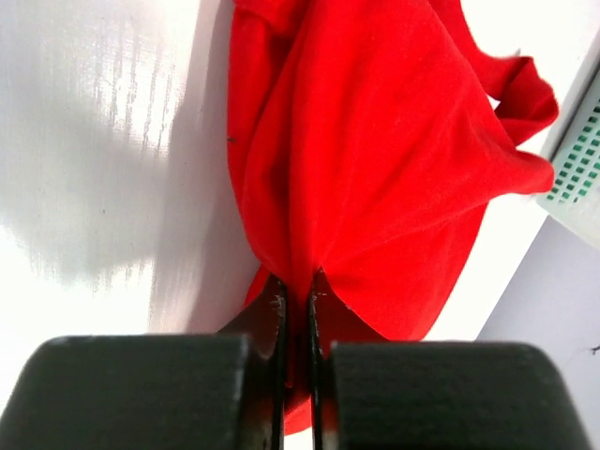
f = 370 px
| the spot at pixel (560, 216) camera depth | 43 cm. |
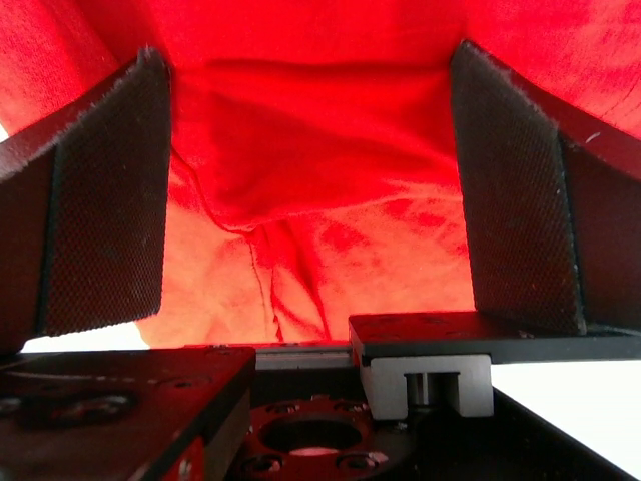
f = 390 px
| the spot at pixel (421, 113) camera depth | 15 cm. |
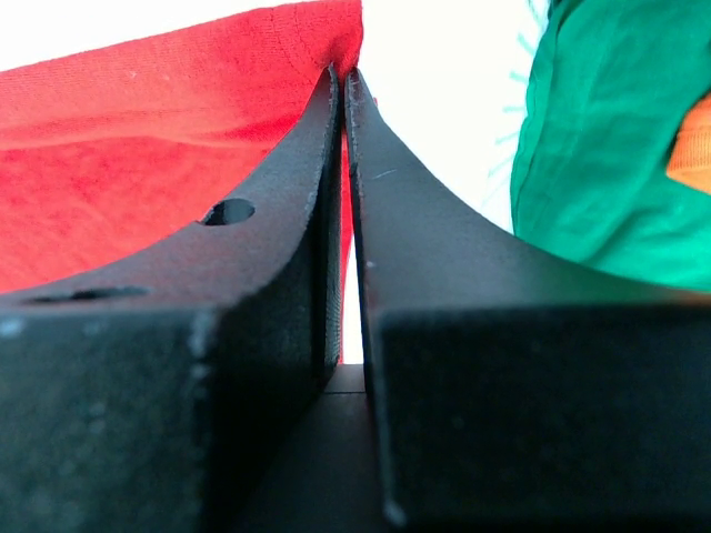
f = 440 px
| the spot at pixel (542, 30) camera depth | 14 cm. |
